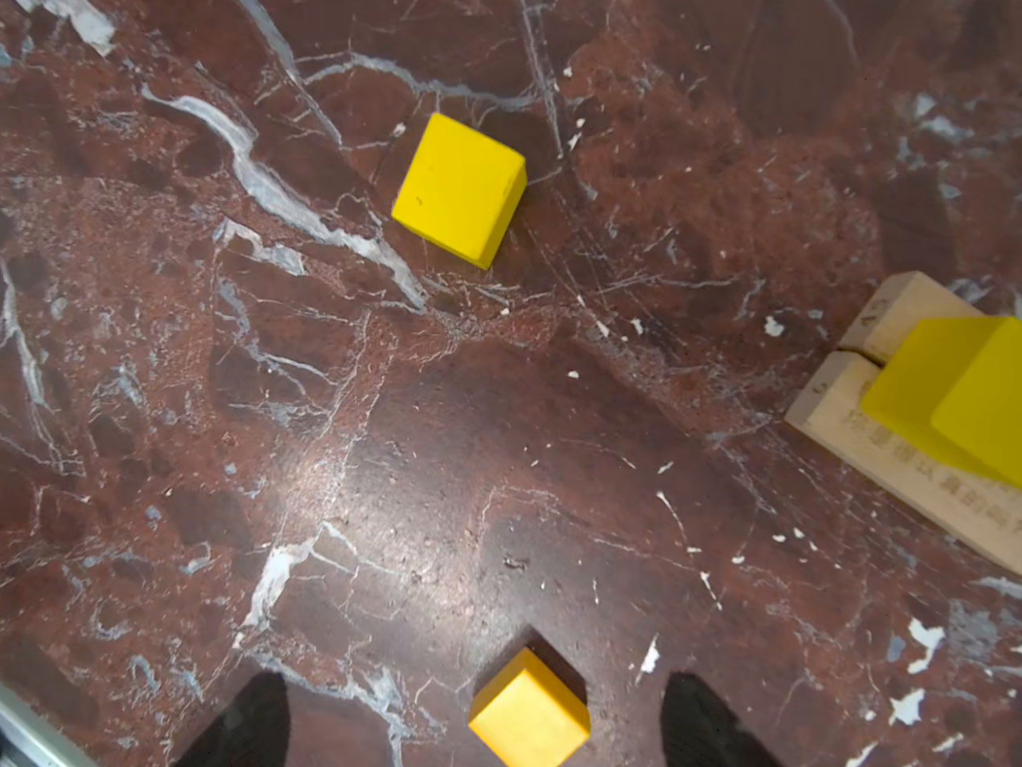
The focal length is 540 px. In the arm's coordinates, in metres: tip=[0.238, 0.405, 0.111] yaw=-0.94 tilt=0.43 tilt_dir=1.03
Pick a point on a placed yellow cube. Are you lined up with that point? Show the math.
Placed yellow cube: at (984, 391)
Where the gripper would land: (512, 520)
Gap right in the picture ~ 0.117 m
Gap up in the picture ~ 0.047 m
Picture right, in the arm's axes = (cos(yaw), sin(yaw)) = (cos(-0.94), sin(-0.94)) = (0.590, -0.808)
Picture up, in the arm's axes = (-sin(yaw), cos(yaw)) = (0.808, 0.590)
Move = gap right * picture right + gap up * picture up = 0.117 * (0.590, -0.808) + 0.047 * (0.808, 0.590) = (0.107, -0.067) m
New position = tip + move = (0.238, 0.405) + (0.107, -0.067) = (0.345, 0.338) m
Distance to move = sqrt(0.107**2 + (-0.067)**2) = 0.126 m
Lined up (within 0.02 m)? 0.126 >= 0.02, so no
